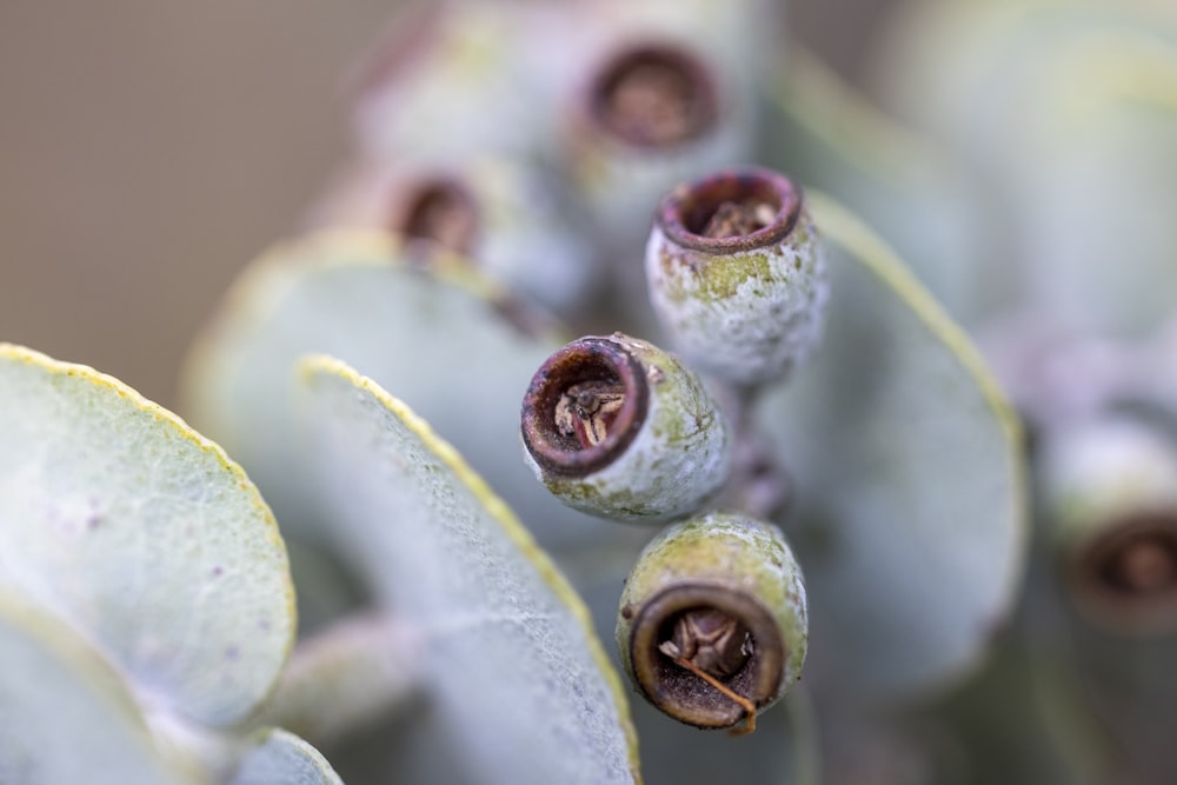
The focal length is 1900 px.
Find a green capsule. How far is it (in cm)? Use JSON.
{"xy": [713, 619], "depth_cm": 7.7}
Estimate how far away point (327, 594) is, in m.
0.108
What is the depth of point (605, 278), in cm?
11.2
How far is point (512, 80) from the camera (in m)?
0.114
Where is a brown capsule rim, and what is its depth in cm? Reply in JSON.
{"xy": [685, 683], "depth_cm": 7.8}
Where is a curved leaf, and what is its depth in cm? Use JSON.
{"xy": [897, 480], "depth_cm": 9.8}
